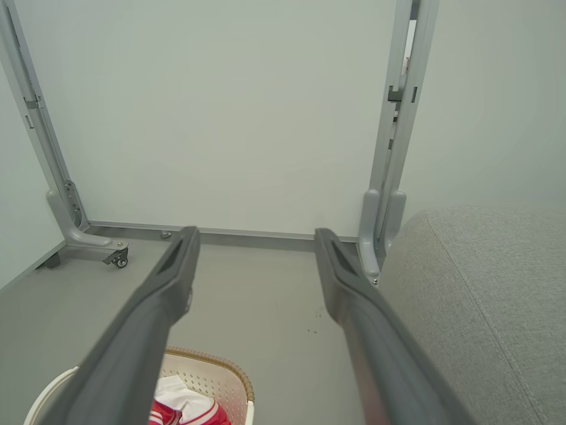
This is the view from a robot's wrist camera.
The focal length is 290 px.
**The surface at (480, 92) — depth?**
694 mm

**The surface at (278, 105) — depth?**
741 mm

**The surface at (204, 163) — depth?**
826 mm

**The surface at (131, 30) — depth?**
671 mm

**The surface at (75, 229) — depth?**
840 mm

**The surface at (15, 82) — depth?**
637 mm

